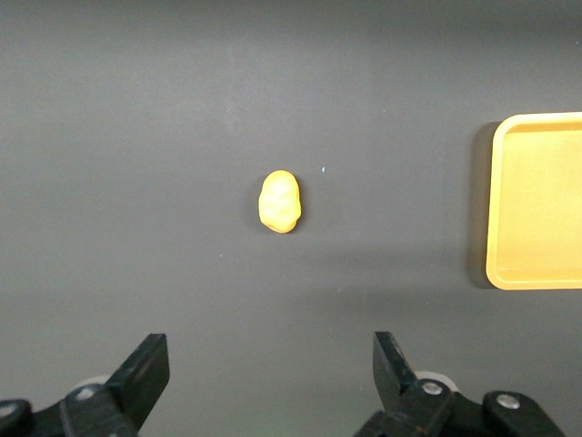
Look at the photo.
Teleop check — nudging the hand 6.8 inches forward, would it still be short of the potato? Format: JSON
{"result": true}

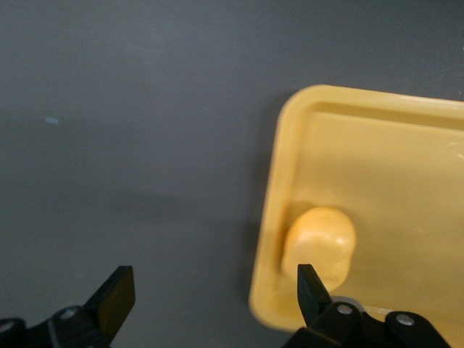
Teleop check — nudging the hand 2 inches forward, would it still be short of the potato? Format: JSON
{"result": true}

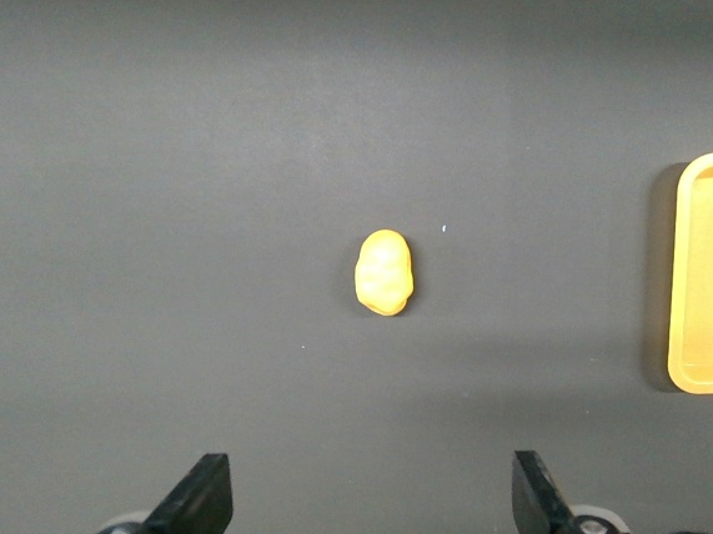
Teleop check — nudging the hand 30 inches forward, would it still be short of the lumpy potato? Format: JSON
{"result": false}

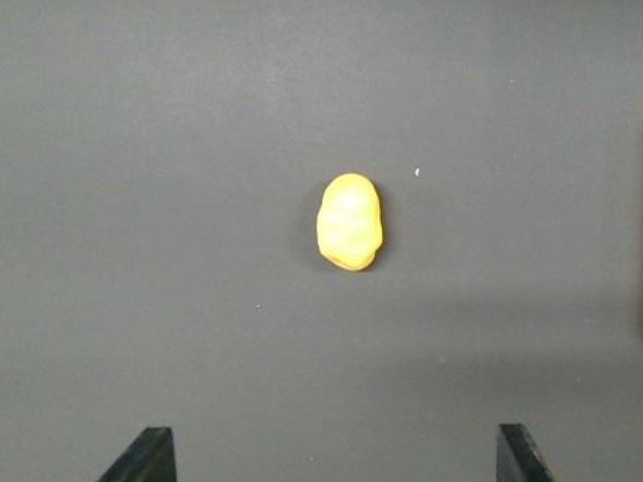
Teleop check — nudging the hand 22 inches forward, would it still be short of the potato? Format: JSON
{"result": false}

